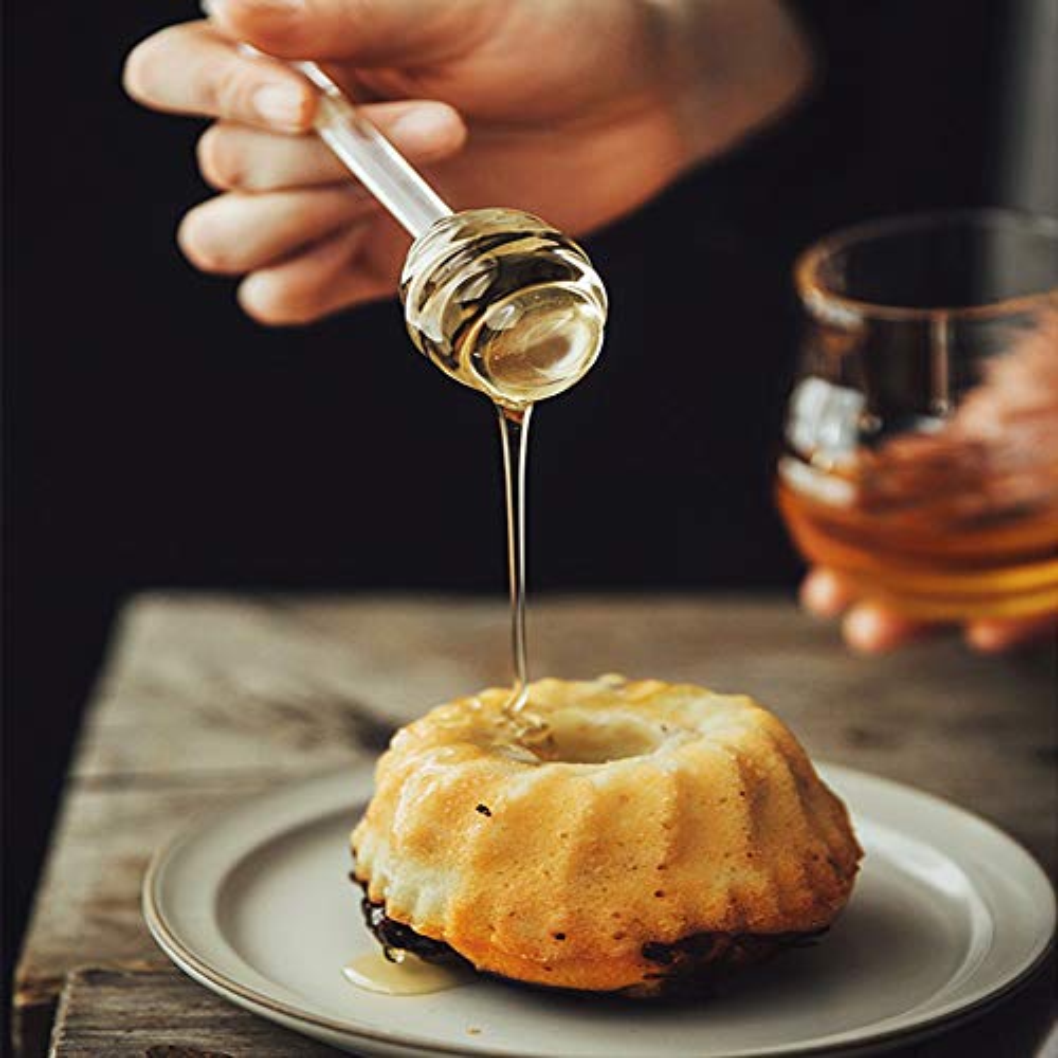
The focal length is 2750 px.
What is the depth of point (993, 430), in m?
0.705
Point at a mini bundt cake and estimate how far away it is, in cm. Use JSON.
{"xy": [602, 838], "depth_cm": 51.9}
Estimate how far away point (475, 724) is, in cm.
56.0
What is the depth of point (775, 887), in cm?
52.5
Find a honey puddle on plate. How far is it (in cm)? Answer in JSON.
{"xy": [403, 974], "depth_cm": 54.1}
